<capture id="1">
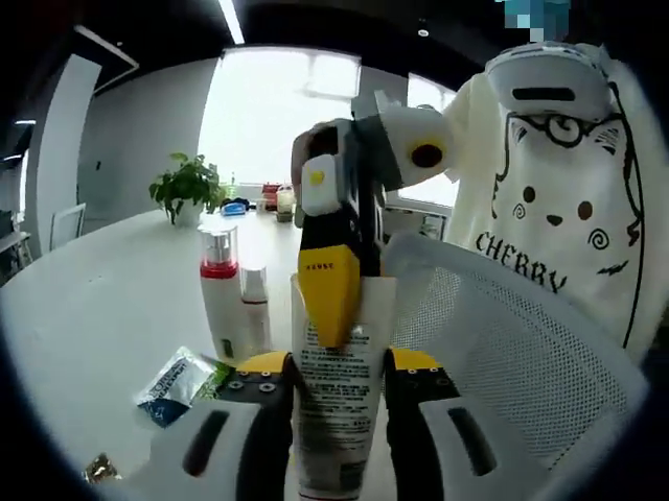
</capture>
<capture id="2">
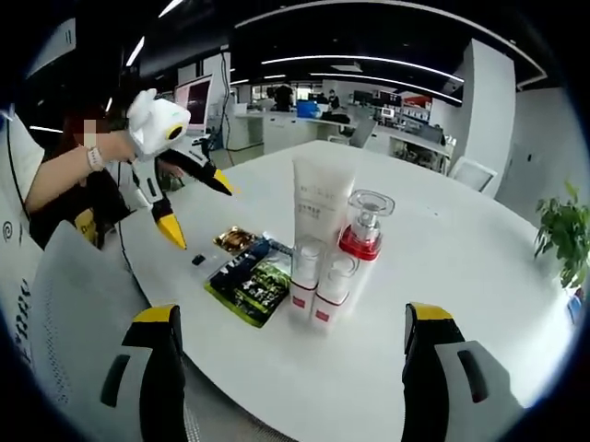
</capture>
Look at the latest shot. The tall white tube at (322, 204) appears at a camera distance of 17 cm.
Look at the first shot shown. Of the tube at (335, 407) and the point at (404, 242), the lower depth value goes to the tube at (335, 407).
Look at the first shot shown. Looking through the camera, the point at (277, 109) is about 208 cm away.
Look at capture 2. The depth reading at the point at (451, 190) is 64 cm.
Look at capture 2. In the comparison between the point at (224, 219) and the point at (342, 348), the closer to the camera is the point at (342, 348).
